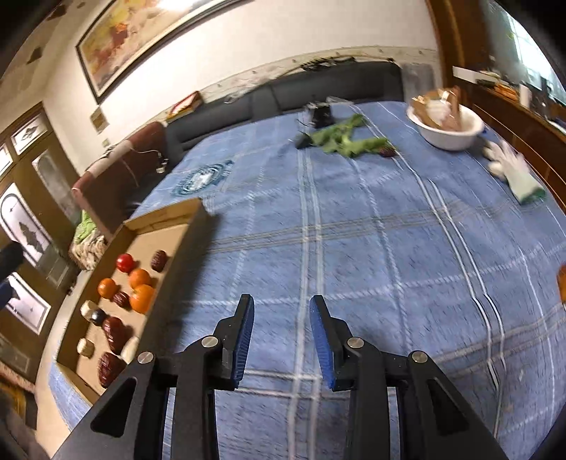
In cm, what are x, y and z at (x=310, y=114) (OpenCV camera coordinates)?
(7.4, -30.8, 44.5)

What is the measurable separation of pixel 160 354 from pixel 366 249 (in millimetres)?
234

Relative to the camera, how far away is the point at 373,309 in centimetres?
15.7

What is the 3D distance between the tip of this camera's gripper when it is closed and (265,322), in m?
0.060

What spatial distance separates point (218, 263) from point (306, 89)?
124.5 cm

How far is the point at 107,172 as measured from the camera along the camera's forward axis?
112.3 centimetres

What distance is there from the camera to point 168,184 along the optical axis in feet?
1.616

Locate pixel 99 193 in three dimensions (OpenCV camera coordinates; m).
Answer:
(-1.246, -0.350, 1.091)

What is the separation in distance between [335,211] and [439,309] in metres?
0.157

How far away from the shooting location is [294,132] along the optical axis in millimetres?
477

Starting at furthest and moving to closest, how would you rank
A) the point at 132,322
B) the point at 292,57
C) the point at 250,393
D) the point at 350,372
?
the point at 292,57
the point at 132,322
the point at 250,393
the point at 350,372

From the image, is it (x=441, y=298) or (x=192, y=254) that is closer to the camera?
(x=441, y=298)

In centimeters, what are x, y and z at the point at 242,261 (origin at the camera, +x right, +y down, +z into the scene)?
(-4.1, 1.9, 23.8)

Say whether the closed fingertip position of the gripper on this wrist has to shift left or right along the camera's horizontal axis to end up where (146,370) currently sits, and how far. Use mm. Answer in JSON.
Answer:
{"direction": "left", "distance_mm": 48}

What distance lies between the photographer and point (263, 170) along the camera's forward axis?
0.373 m

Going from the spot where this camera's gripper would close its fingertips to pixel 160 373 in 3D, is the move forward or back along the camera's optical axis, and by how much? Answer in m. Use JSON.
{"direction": "back", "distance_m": 0.069}

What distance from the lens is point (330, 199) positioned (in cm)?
26.1

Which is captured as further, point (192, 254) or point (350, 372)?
point (192, 254)

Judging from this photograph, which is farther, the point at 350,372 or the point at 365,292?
the point at 365,292

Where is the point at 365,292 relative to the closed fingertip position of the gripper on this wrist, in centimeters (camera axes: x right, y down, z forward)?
(7.1, 0.4, 4.1)

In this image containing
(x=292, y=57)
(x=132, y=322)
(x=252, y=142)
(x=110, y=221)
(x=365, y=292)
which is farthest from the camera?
(x=110, y=221)

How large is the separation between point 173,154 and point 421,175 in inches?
68.17

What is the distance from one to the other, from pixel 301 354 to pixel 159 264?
21.6 centimetres

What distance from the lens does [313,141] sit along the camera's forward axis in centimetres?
39.0

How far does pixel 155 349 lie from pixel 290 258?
0.170 meters

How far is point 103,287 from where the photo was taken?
0.243 meters

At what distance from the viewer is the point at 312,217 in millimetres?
252
